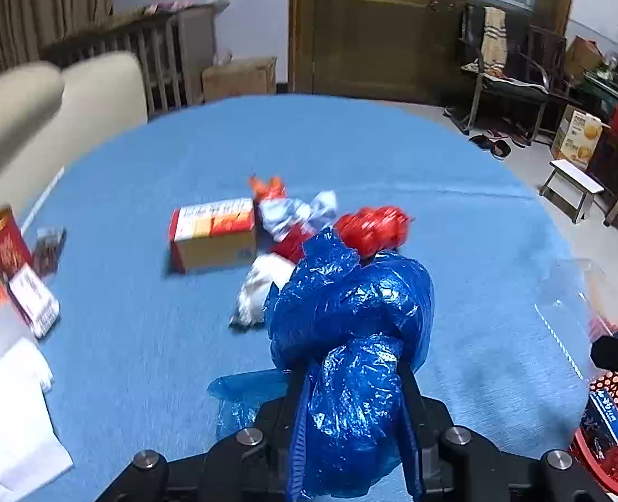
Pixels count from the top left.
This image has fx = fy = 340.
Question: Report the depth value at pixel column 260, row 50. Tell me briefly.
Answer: Roughly 224.8 centimetres from the viewpoint.

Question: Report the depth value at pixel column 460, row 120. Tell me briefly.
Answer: Roughly 217.0 centimetres from the viewpoint.

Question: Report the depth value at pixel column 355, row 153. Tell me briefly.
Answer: Roughly 49.3 centimetres from the viewpoint.

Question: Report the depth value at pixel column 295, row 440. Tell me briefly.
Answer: Roughly 7.6 centimetres from the viewpoint.

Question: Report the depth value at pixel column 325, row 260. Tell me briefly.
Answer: Roughly 12.7 centimetres from the viewpoint.

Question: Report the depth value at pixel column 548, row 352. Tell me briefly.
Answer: Roughly 23.9 centimetres from the viewpoint.

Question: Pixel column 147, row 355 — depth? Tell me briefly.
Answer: About 25.6 centimetres.

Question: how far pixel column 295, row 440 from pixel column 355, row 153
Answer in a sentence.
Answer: It's about 46.4 centimetres.

